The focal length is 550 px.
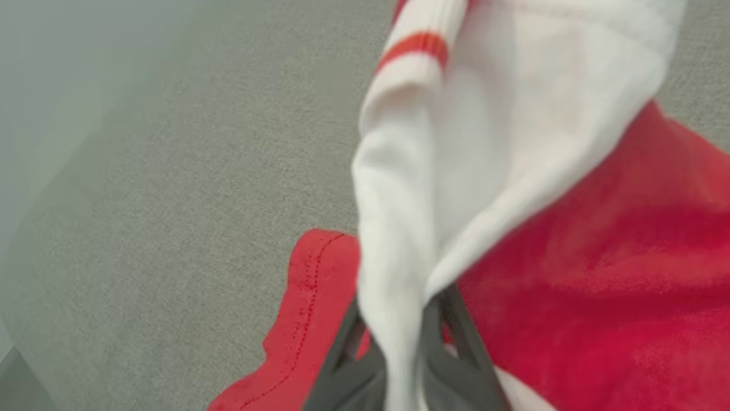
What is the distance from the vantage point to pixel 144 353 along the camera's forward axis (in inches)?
13.41

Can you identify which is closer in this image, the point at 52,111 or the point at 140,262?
the point at 140,262

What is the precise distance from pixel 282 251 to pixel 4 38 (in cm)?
71.7

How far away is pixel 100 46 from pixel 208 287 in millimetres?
714

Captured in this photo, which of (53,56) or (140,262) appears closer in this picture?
(140,262)

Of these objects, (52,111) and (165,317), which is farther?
(52,111)

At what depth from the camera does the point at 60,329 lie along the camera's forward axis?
420 mm

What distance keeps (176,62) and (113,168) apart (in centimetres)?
13.6

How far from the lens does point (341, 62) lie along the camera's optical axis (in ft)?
1.284

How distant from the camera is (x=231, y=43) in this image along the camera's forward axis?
523 millimetres

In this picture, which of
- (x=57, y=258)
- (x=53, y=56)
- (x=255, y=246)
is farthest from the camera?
(x=53, y=56)

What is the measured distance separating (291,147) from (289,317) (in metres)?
0.143

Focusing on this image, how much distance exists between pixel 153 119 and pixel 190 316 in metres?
0.261

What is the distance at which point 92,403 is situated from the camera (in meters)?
0.355

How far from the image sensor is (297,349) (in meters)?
0.239

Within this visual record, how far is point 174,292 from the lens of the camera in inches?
13.80

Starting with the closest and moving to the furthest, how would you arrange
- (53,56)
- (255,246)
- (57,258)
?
(255,246)
(57,258)
(53,56)

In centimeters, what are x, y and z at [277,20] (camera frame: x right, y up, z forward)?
(-7.7, 16.2, 49.6)

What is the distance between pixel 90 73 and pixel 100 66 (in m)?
0.021

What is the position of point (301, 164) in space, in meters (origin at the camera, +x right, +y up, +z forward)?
(-0.040, 0.025, 0.346)

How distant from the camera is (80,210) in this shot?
0.502 m

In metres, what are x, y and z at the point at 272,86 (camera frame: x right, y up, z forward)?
(-0.071, 0.091, 0.427)

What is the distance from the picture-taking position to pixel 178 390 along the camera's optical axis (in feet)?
1.007
